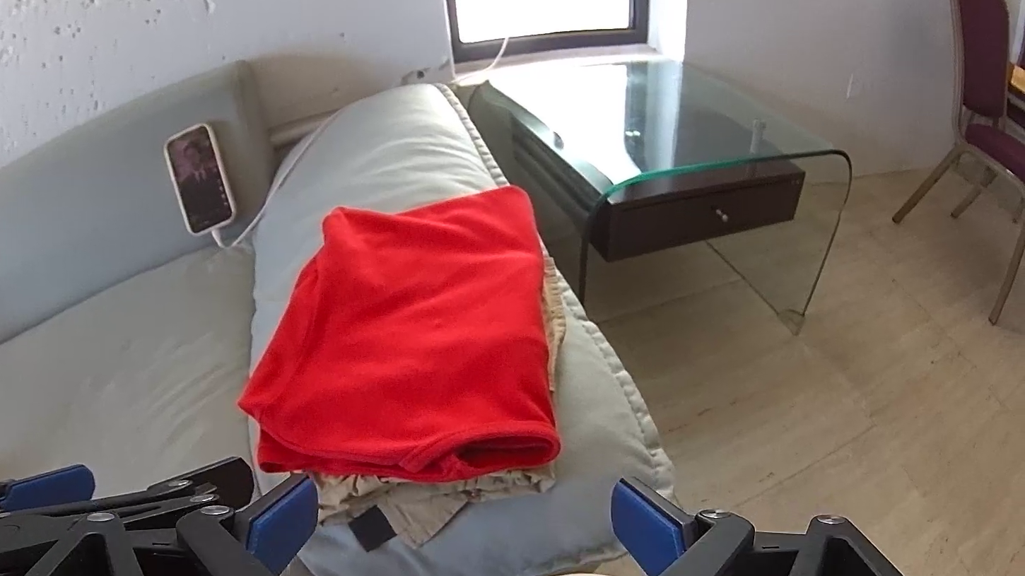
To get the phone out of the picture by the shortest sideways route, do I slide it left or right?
left
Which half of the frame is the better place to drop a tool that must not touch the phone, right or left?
right
